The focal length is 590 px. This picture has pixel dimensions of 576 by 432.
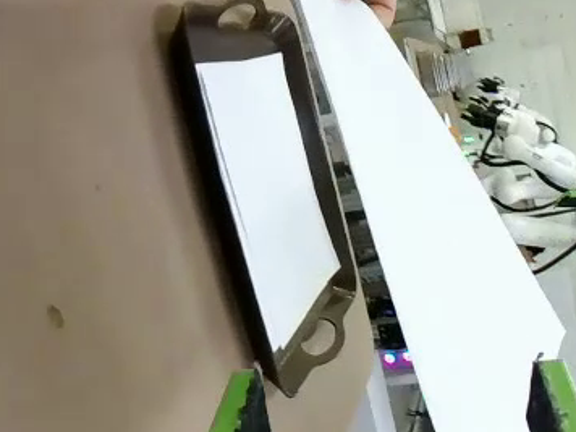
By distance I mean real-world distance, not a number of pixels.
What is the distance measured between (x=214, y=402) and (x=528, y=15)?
464.5 cm

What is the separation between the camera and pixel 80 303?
0.363 m

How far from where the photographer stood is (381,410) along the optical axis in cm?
229.5

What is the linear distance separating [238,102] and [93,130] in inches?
8.94

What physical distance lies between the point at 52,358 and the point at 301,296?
379 mm

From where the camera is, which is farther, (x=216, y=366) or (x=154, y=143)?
(x=216, y=366)

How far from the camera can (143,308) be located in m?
0.421

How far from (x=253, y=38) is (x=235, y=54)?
0.057 metres

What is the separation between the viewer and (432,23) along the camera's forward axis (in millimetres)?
3262

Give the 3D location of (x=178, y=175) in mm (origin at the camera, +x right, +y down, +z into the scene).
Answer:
(-93, -34, 491)

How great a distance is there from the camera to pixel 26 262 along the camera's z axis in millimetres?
325

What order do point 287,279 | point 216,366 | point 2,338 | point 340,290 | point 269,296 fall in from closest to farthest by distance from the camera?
point 2,338 < point 216,366 < point 269,296 < point 287,279 < point 340,290

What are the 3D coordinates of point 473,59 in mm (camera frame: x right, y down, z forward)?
(1507, -1299, 4530)

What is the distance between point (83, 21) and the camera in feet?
1.300

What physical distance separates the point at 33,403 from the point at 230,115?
35.5 cm

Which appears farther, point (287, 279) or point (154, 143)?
point (287, 279)

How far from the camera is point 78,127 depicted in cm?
38.4

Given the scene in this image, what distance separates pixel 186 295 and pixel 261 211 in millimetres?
166

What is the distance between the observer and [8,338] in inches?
11.94

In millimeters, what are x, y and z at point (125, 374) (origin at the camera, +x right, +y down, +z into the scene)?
(-115, 109, 388)

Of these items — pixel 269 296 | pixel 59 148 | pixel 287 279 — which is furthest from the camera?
pixel 287 279

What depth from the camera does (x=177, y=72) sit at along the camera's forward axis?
0.505 meters

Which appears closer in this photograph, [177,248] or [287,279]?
[177,248]
